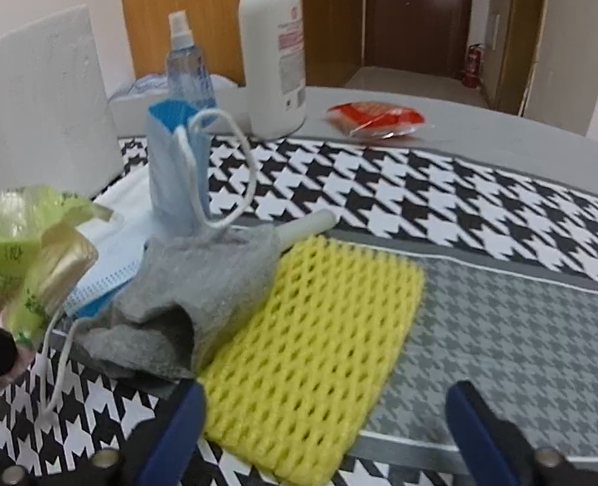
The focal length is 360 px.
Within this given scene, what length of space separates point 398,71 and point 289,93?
11.577 ft

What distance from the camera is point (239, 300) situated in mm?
133

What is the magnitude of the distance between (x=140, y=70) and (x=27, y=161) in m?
1.53

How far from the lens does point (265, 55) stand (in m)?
0.26

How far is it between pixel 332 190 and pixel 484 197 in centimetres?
10.8

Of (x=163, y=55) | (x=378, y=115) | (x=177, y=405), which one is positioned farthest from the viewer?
(x=163, y=55)

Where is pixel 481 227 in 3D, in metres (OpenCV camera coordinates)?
(0.114, -0.012, 0.205)

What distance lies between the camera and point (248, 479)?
10.8cm

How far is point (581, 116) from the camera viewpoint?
92.8 centimetres

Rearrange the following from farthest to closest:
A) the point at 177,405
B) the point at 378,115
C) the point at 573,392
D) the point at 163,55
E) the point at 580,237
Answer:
the point at 163,55
the point at 378,115
the point at 580,237
the point at 573,392
the point at 177,405

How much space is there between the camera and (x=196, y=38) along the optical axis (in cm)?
126.1

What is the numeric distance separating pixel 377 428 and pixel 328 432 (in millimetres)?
22

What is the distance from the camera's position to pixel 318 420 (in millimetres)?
113

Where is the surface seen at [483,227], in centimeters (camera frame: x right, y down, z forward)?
(11.5, -1.2, 20.6)

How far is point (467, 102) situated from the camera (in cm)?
260.0

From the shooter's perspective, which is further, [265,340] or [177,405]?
[265,340]

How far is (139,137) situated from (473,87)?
3.46 metres

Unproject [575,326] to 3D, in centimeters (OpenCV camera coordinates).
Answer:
(14.4, 3.9, 14.3)

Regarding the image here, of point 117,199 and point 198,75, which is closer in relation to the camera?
point 117,199

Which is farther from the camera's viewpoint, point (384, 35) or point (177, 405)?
point (384, 35)

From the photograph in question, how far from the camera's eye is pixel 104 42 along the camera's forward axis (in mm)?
1194

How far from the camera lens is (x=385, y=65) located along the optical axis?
3338mm

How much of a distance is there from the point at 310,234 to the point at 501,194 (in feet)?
0.50
